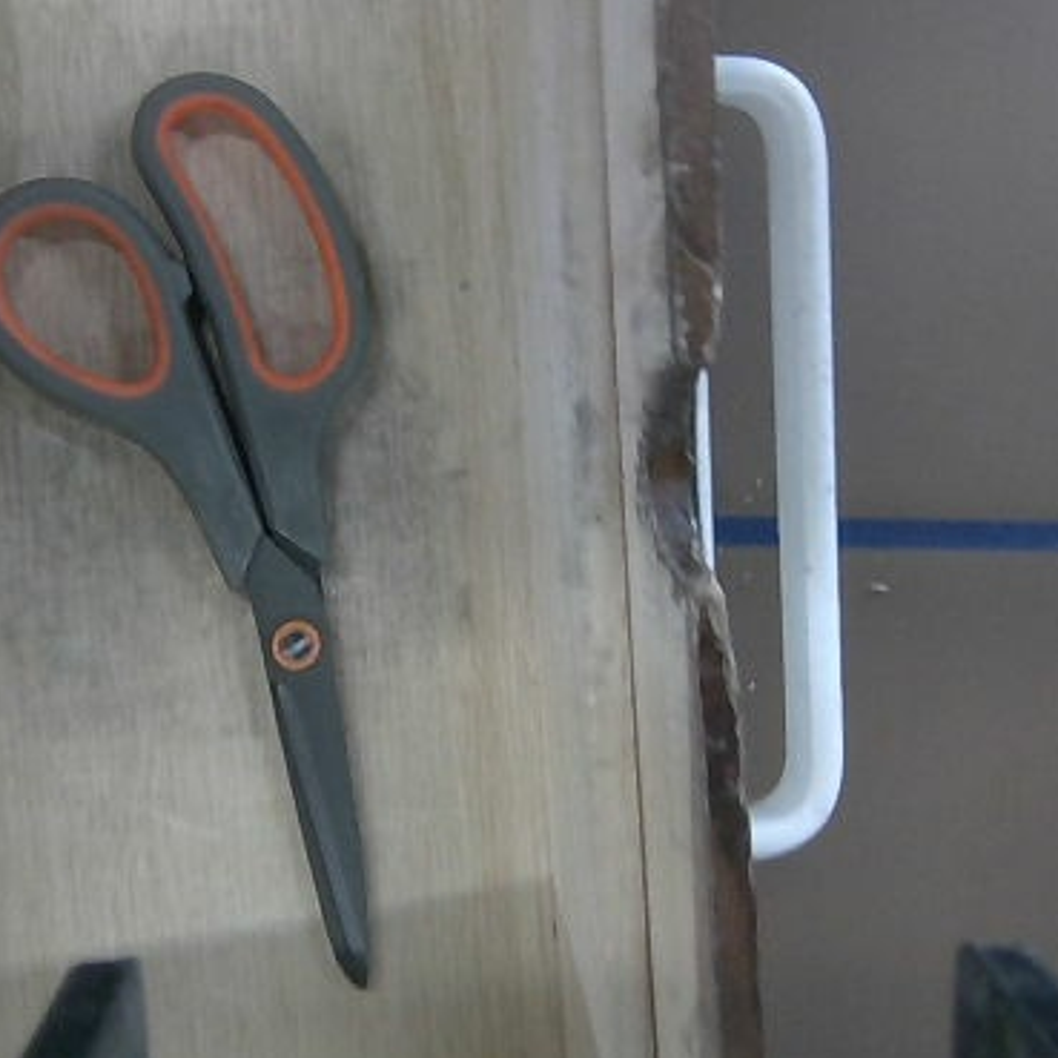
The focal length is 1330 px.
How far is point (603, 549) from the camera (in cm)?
26.2
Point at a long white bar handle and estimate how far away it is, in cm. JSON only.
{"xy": [758, 87], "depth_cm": 26.1}
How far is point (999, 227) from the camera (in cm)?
42.8
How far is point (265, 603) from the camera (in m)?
0.283
